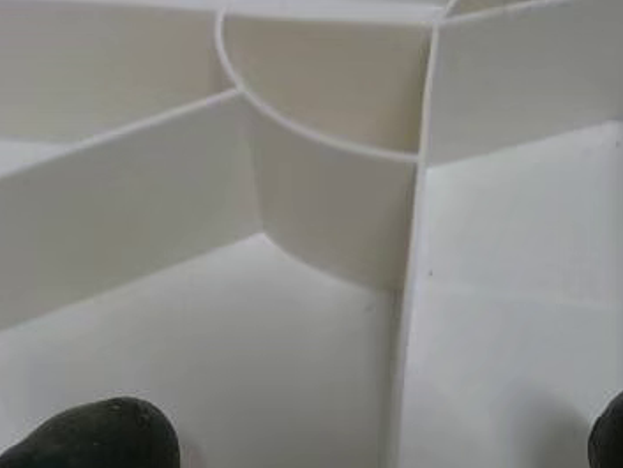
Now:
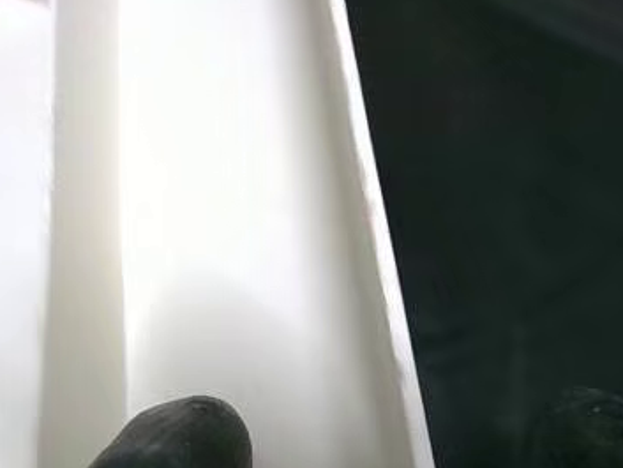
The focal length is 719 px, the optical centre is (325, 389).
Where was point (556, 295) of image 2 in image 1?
out of view
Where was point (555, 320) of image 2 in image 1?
out of view
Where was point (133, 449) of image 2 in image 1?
on the gripper
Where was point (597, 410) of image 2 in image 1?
on the gripper
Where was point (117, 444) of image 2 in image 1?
on the gripper
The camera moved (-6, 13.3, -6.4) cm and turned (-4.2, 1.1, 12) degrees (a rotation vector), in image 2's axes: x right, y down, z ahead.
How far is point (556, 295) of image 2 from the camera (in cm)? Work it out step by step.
Match in image 1: out of view, so can't triangulate
Estimated depth ≈ 12.9 cm
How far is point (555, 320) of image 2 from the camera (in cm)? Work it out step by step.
Match in image 1: out of view, so can't triangulate
Estimated depth ≈ 12.7 cm
